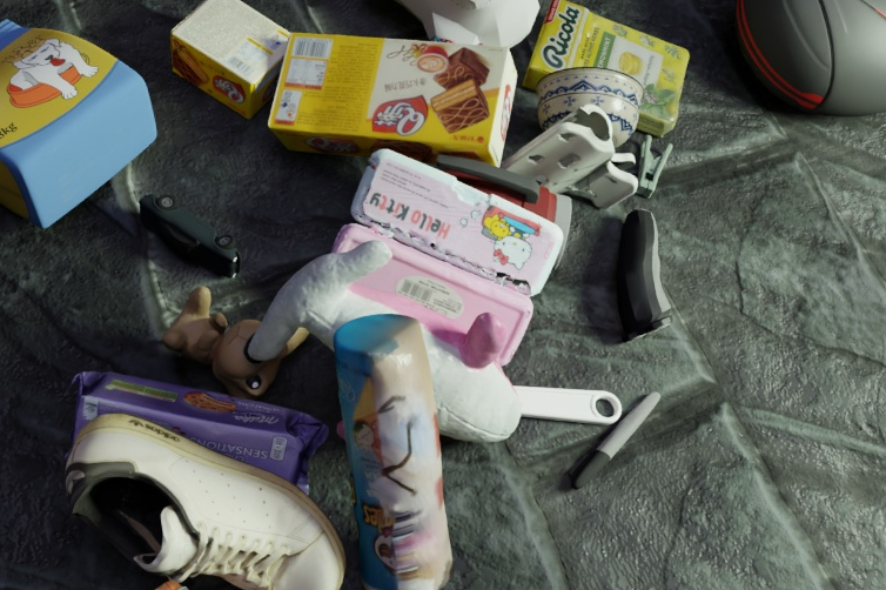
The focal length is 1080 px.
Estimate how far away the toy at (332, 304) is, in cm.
93.5
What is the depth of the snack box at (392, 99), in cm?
107.6
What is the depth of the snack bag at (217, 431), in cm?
89.4
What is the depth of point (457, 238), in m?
0.991
